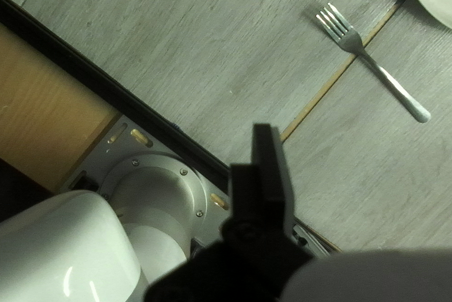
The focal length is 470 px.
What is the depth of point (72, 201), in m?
0.27
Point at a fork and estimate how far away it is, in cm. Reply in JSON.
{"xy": [338, 27], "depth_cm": 51.1}
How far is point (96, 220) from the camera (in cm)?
26.7
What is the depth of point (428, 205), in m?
0.57
